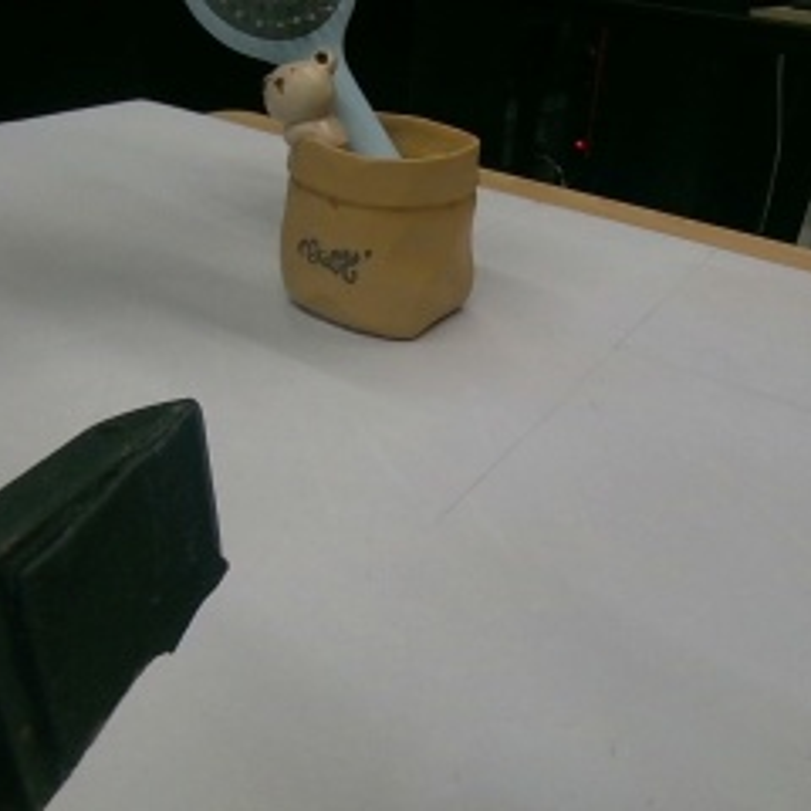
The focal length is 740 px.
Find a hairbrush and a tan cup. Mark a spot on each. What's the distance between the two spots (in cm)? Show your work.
Hairbrush: at (258, 35), depth ≈ 29.3 cm
Tan cup: at (376, 244), depth ≈ 28.9 cm
Difference in the image plane ≈ 9.8 cm
Depth difference = 29.3 − 28.9 = 0.4 cm
Straight-line distance = √(difference in the image plane² + depth difference²) = √(9.8² + 0.4²) = 9.8 cm
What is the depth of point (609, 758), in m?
0.162
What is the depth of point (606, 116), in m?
1.918
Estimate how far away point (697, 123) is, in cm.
159.5
